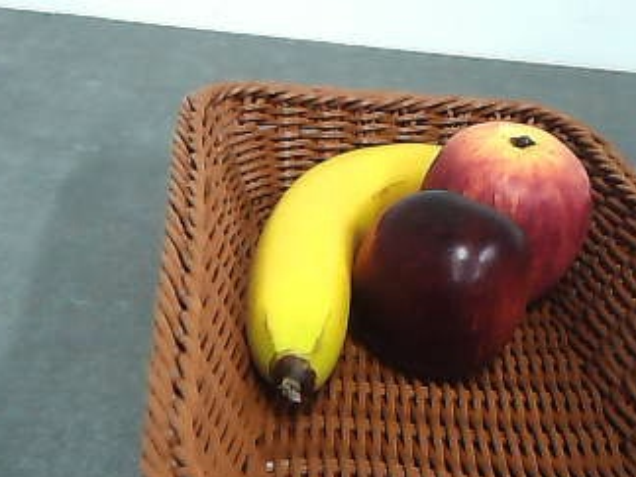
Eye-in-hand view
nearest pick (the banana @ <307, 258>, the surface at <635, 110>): the banana @ <307, 258>
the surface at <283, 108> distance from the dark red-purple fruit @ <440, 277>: 15.7cm
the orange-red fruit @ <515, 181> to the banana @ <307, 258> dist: 8.8cm
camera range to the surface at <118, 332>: 34.9cm
